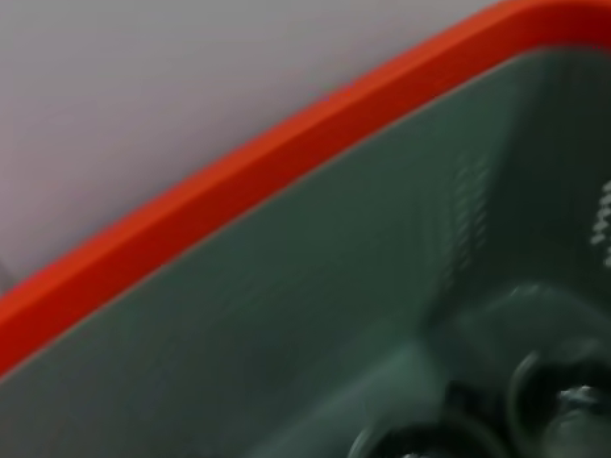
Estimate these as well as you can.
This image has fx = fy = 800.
**Depth to point (83, 233), please.
(A) 12.2 in
(B) 6.1 in**
A

**What's the distance from my viewpoint to point (283, 248)?
(A) 6.9 in
(B) 12.5 in**
B

**From the camera's point of view, which is nearer: point (179, 269) or point (383, 300)?
(A) point (179, 269)
(B) point (383, 300)**
A

**Point (29, 259): less than 20 in from camera?
(A) Yes
(B) No**
A

**camera to point (519, 295) distance pls
(A) 26.5 in
(B) 17.3 in
(C) 62.0 in
(D) 40.5 in**
B

**what is distance of point (540, 280) to the camera
(A) 17.2 in
(B) 106.3 in
(C) 57.9 in
(D) 31.5 in**
A

